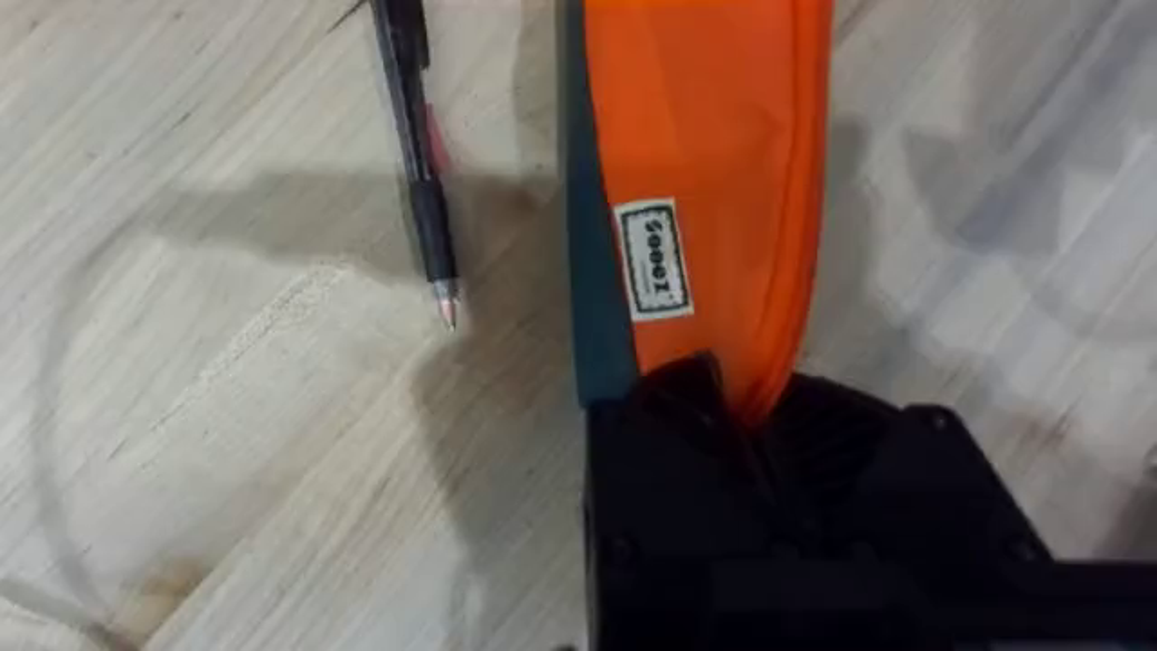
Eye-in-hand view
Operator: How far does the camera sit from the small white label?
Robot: about 19.2 centimetres
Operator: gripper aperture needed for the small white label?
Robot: about 1.8 centimetres
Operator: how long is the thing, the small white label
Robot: about 3.4 centimetres
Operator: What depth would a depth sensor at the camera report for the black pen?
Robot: about 22.1 centimetres
